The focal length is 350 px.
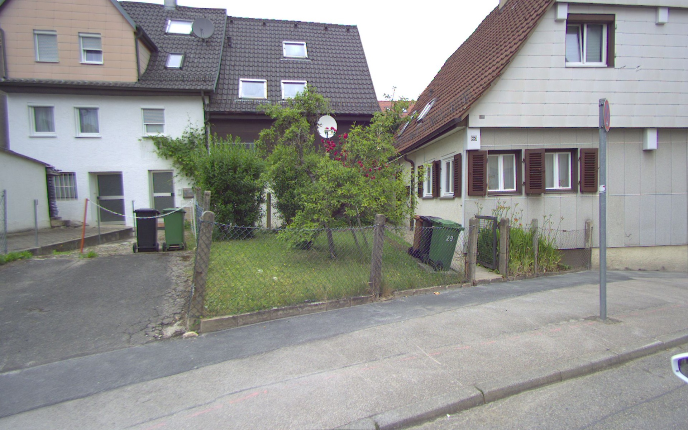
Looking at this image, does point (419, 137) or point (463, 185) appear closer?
point (463, 185)

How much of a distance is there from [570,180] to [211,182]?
8.93 metres

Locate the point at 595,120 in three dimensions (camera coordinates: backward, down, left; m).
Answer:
(-4.84, -1.28, -3.41)

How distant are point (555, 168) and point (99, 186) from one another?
15921mm

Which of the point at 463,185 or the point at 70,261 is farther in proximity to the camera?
the point at 463,185

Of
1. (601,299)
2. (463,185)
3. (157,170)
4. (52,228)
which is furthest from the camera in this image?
(157,170)

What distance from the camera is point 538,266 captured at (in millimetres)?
7935

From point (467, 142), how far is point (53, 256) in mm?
8629

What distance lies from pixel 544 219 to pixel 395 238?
3.80 m

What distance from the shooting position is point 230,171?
8.76m

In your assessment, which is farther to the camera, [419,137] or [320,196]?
[419,137]

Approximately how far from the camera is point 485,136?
8583 mm

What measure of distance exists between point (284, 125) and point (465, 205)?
4795mm

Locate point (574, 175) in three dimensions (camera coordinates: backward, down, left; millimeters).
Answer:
(-8763, -1011, -5649)

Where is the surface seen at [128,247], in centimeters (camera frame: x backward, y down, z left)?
(-784, 64, 485)

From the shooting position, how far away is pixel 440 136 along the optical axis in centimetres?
1011

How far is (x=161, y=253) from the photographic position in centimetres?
676

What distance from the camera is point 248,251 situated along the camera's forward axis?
719 centimetres

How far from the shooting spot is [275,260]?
21.0ft

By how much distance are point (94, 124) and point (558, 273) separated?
1620cm

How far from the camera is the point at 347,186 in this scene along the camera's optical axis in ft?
20.5

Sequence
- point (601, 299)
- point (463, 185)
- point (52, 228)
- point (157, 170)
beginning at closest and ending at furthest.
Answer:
point (601, 299), point (463, 185), point (52, 228), point (157, 170)

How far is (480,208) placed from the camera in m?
8.69
